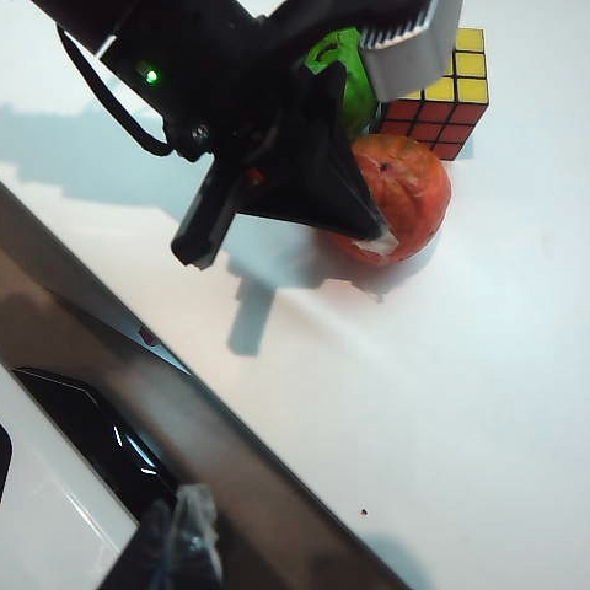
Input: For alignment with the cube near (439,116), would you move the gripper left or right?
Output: right
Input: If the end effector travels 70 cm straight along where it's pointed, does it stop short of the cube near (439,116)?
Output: no
